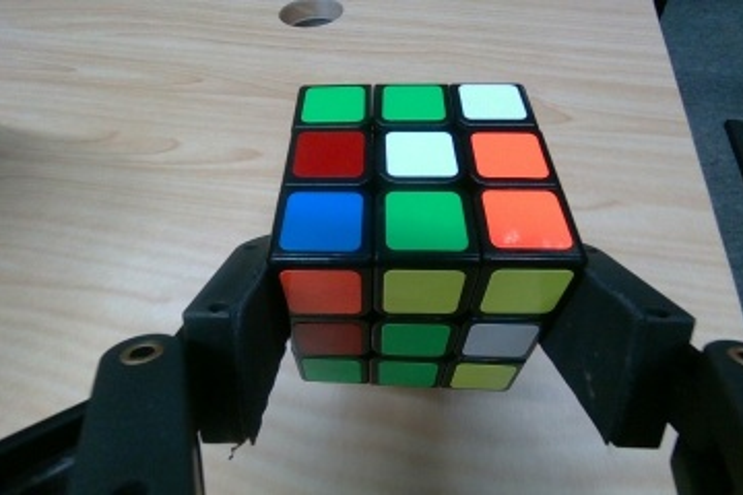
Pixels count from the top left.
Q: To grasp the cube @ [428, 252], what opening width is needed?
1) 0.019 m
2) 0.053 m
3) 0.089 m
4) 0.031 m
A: 2) 0.053 m
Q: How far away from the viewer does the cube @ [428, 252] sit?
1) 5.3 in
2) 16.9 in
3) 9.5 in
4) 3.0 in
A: 4) 3.0 in
